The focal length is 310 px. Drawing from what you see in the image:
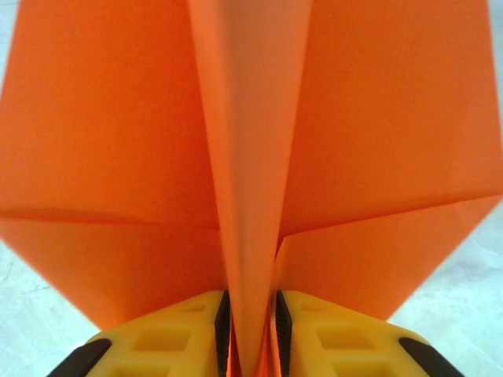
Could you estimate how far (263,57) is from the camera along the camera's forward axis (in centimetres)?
6.8

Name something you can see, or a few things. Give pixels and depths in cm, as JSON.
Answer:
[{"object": "keel", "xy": [250, 235], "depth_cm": 7.8}, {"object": "wings", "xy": [377, 117], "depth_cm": 7.8}]

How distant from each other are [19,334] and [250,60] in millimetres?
114

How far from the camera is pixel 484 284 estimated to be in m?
0.096

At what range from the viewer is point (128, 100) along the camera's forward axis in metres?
0.077

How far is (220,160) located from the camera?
0.078 metres

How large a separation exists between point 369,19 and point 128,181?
0.072m

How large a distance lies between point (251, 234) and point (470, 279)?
7.3 cm

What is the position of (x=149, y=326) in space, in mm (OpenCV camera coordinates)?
(-22, 31, 69)

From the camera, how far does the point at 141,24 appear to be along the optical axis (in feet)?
0.235

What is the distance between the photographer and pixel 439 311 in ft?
0.326

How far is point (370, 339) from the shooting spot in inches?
2.48

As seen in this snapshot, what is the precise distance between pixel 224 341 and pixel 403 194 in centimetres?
6.3

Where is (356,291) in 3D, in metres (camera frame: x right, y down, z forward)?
(0.032, 0.030, 0.091)

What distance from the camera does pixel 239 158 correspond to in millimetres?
74
